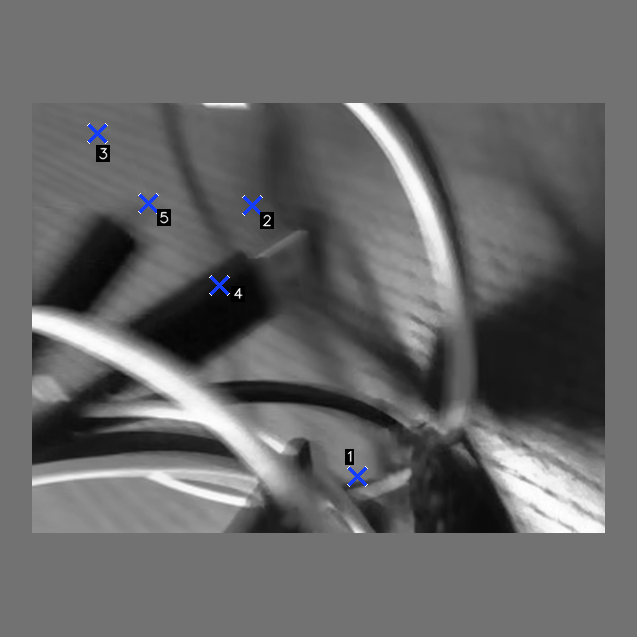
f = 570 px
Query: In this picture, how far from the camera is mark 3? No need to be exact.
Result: 6 inches.
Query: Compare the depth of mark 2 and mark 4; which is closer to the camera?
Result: Mark 4.
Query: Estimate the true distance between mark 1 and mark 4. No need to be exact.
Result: 2 inches.
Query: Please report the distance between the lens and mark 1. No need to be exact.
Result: 5 inches.
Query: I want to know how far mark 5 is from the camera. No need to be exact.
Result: 6 inches.
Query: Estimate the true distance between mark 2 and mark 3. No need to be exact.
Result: 2 inches.
